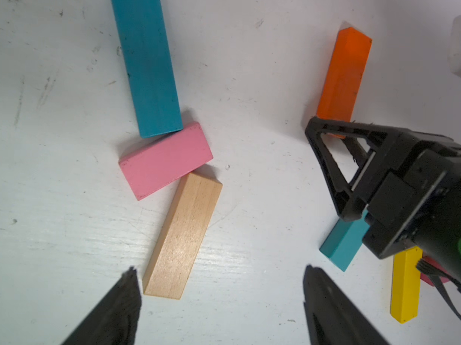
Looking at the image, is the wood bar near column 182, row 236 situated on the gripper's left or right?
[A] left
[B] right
[A] left
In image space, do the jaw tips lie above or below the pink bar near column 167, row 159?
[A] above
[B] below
[B] below
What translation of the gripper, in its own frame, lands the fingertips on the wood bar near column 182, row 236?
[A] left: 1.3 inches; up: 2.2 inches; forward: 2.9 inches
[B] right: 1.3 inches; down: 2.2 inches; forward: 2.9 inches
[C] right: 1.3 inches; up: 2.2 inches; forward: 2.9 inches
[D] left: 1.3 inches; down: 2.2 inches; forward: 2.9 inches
[D] left: 1.3 inches; down: 2.2 inches; forward: 2.9 inches
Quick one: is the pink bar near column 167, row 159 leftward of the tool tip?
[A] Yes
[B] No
[A] Yes
